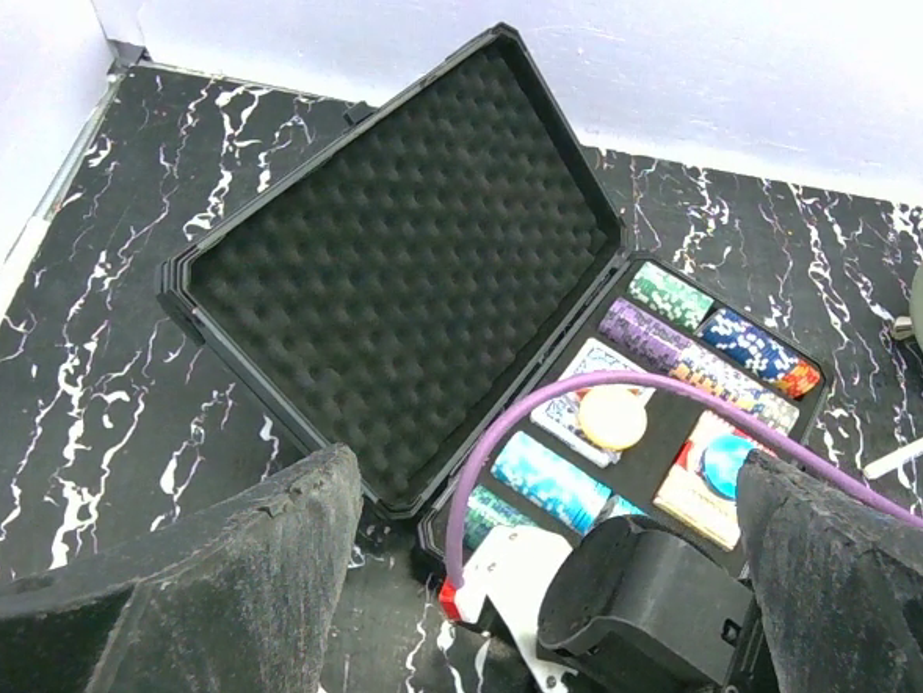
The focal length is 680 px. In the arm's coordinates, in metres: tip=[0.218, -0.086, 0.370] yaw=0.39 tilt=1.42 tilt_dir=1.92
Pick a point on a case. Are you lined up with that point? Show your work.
Case: pixel (405, 286)
Spot straight below the gripper: (432, 681)
Error right in the image: about -0.048 m
Error up in the image: about 0.241 m
Image right, in the arm's axes = (cos(yaw), sin(yaw)) = (cos(0.39), sin(0.39)) = (0.925, 0.380)
Image up, in the arm's axes = (-sin(yaw), cos(yaw)) = (-0.380, 0.925)
Move = error right * image right + error up * image up = -0.048 * (0.925, 0.380) + 0.241 * (-0.380, 0.925) = (-0.136, 0.205) m
Goal = tip + move = (0.218, -0.086) + (-0.136, 0.205) = (0.082, 0.119) m
Length of the move = sqrt((-0.136)^2 + 0.205^2) = 0.246 m
Lined up (within 0.02 m)? 0.246 >= 0.02, so no
